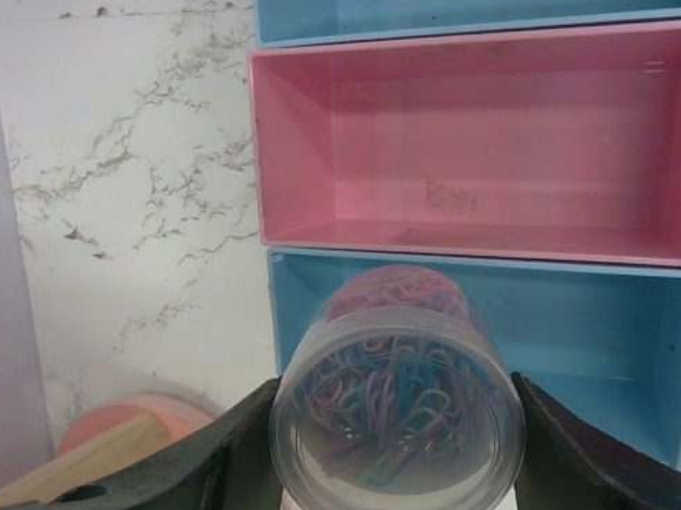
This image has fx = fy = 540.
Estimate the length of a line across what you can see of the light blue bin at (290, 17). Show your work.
Actual size ≈ 14.1 cm
Opposite edges: (256, 19), (673, 19)
Apparent size = 673 - 256 = 417 px
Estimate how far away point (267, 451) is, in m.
0.115
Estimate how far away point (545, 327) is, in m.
0.268
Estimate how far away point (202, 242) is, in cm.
31.8
